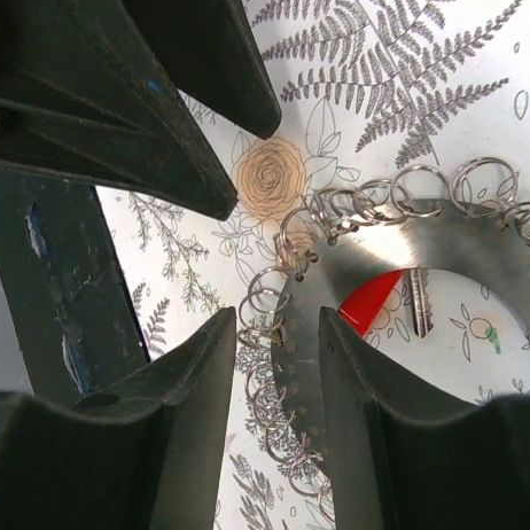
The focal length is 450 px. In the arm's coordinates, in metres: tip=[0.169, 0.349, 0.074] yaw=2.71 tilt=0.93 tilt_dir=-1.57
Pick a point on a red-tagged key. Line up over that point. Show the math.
Red-tagged key: at (372, 304)
Going straight down, the gripper lands at: (338, 297)
Error right in the image ≈ 0.015 m
Error up in the image ≈ -0.002 m
Image right, in the arm's axes = (cos(yaw), sin(yaw)) = (cos(2.71), sin(2.71)) = (-0.908, 0.418)
Image up, in the arm's axes = (-sin(yaw), cos(yaw)) = (-0.418, -0.908)
Move = error right × image right + error up × image up = 0.015 × (-0.908, 0.418) + (-0.002) × (-0.418, -0.908) = (-0.013, 0.008) m
New position = tip + move = (0.169, 0.349) + (-0.013, 0.008) = (0.156, 0.357) m
Length of the move = √((-0.013)² + 0.008²) = 0.015 m
Already lined up (within 0.02 m)? 0.015 < 0.02, so yes
